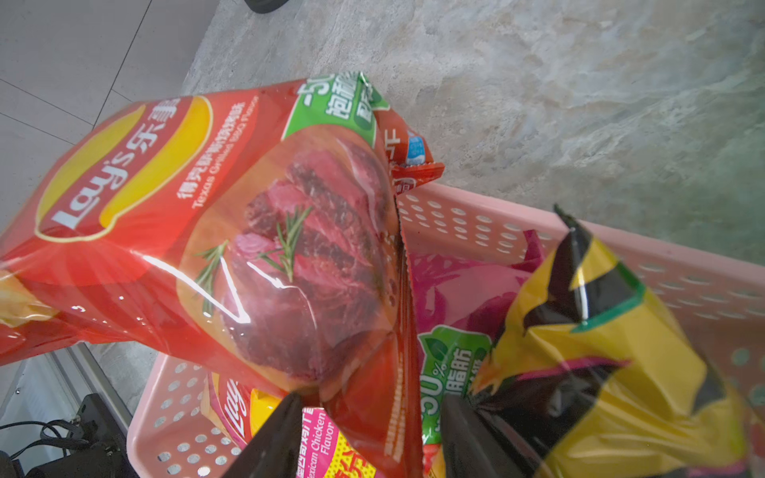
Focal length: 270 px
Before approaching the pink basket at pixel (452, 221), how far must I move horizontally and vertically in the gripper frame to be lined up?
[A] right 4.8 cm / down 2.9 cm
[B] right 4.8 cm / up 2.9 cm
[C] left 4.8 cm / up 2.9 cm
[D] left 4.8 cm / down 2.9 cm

[B] right 4.8 cm / up 2.9 cm

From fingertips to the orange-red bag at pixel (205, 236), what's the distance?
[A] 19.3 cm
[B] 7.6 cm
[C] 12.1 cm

[B] 7.6 cm

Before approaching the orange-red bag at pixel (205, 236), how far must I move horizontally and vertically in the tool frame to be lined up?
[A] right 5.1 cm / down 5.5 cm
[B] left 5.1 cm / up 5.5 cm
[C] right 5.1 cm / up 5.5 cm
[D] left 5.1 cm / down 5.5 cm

[B] left 5.1 cm / up 5.5 cm

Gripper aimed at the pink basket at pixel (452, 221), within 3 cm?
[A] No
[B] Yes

[A] No

